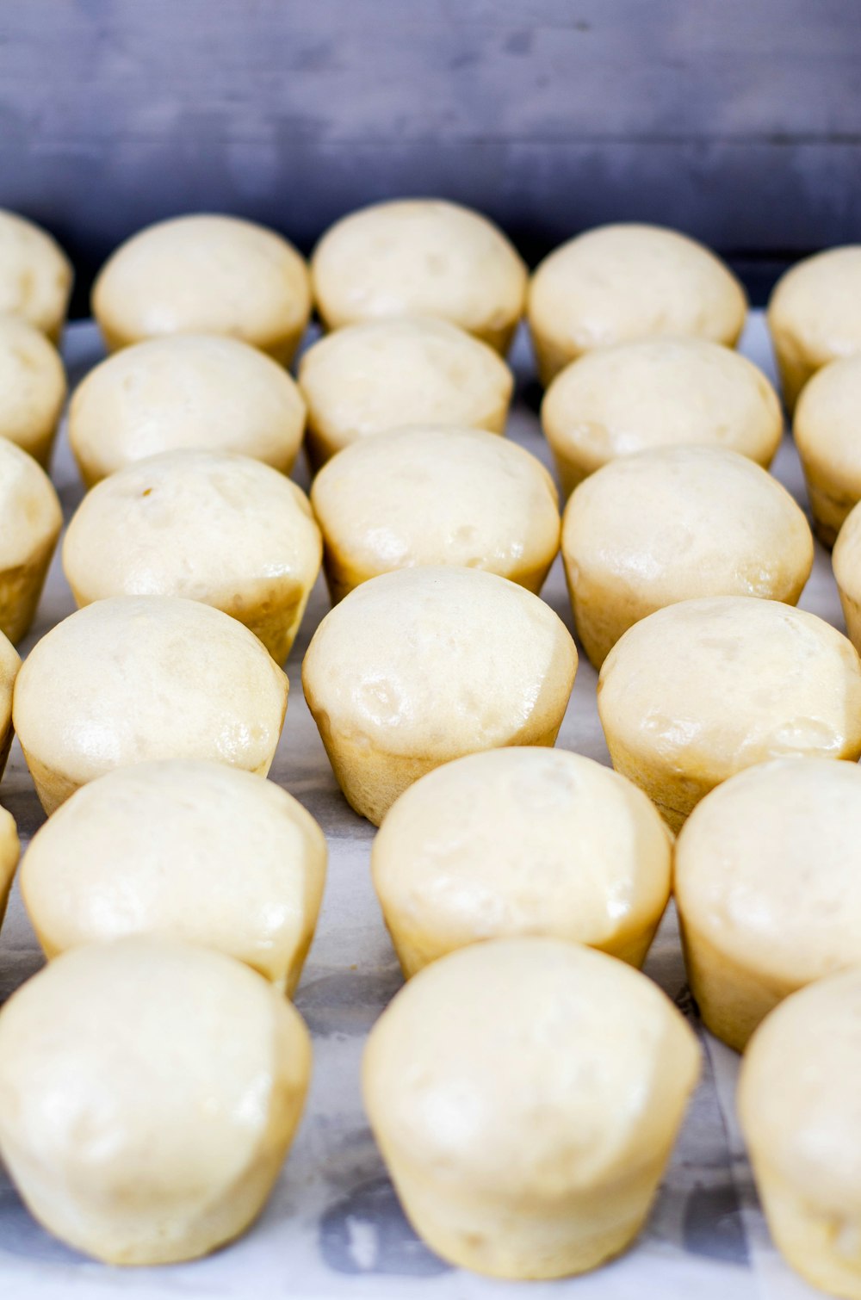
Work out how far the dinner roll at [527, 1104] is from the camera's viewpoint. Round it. 41 centimeters.
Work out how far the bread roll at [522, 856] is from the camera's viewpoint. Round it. 47 centimeters.
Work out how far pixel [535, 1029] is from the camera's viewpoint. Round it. 42 centimeters.
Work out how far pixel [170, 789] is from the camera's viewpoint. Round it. 48 centimeters.
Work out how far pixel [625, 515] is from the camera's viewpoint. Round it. 61 centimeters.
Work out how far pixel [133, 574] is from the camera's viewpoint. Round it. 59 centimeters.
